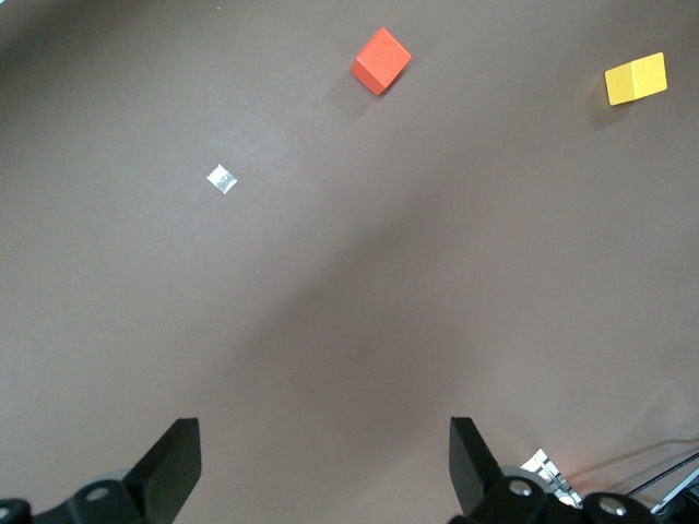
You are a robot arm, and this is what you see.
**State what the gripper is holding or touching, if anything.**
Nothing

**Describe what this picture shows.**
An orange-red block, a yellow block and a small shiny silvery-white square lie on a plain grey-brown surface, with black gripper fingers visible along the bottom edge.

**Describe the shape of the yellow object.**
The yellow object is a cube-like block.

**Find the distance between the orange cube at (381, 60) and the camera. Use a full sentence.**
The orange cube at (381, 60) appears at a camera distance of 0.501 m.

**Verify: width of the orange cube at (381, 60) > 0.2 m? (yes/no)**
No

